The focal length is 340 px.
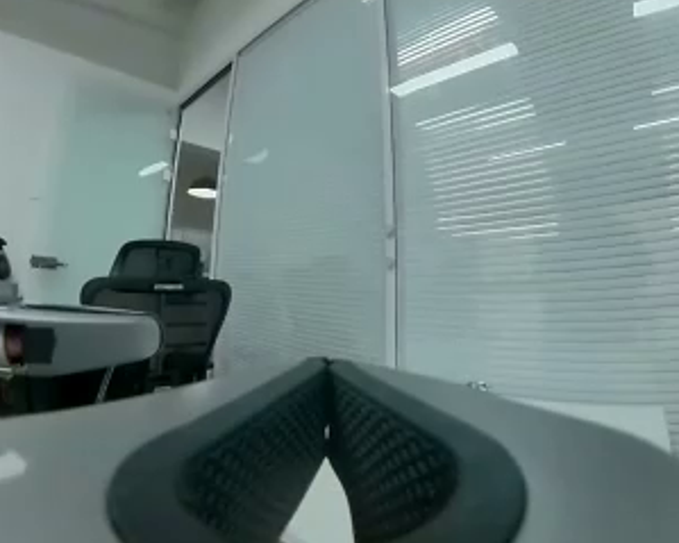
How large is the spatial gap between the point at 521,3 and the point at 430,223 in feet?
2.338

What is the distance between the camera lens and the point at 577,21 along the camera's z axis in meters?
0.641

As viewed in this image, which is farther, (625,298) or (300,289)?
(300,289)

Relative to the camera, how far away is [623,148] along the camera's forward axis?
0.621m

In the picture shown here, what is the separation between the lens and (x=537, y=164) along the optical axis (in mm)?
761

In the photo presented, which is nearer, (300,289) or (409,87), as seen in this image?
(409,87)

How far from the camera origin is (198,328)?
1.214 m

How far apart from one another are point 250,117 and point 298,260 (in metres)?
0.853

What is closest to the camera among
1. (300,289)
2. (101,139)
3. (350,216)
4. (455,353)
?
(455,353)

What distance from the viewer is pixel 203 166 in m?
2.358

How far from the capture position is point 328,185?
122.3 centimetres

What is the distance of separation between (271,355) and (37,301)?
1.713 m

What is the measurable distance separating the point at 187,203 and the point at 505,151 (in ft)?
7.595

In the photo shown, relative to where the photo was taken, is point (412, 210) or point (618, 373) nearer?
point (618, 373)

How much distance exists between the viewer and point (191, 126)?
2.367 m

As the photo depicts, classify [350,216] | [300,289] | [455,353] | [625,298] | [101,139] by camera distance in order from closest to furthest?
1. [625,298]
2. [455,353]
3. [350,216]
4. [300,289]
5. [101,139]

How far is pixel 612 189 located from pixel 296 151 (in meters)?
1.117

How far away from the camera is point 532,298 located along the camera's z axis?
0.783 metres

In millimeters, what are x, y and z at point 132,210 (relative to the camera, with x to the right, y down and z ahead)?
(-1508, -396, 2245)

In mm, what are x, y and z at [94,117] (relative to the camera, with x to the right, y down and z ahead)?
(-1790, -1039, 1979)

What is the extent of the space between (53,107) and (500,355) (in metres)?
2.869

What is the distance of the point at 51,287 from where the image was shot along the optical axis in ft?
6.183

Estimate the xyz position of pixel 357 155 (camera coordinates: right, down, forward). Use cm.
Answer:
(6.5, -39.5, 113.1)
